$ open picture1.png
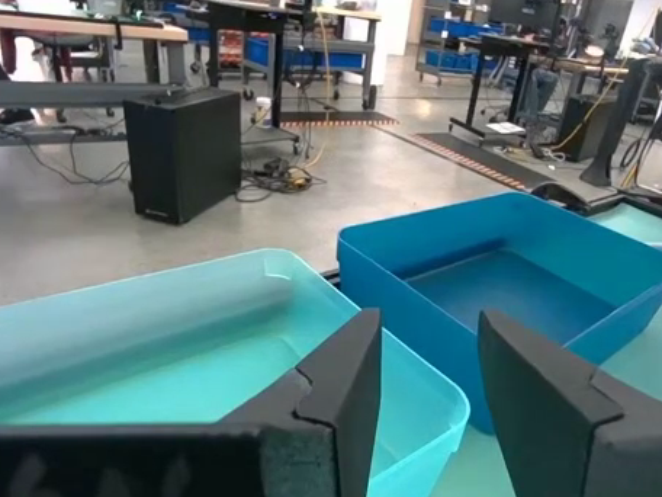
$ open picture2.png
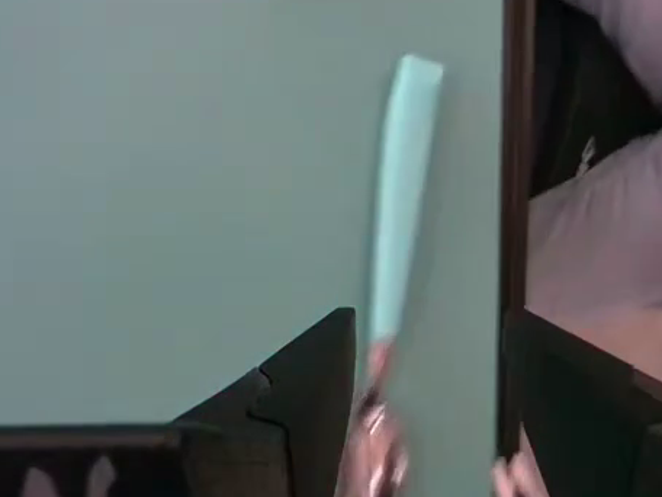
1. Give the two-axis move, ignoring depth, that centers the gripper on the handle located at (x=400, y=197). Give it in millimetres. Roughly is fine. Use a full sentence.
The sideways and vertical offset from the gripper's axis to the handle located at (x=400, y=197) is 6 millimetres to the left and 8 millimetres up.
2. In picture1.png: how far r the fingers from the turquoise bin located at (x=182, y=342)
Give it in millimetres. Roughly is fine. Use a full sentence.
Measured at the fingertips, my distance to the turquoise bin located at (x=182, y=342) is 267 millimetres.
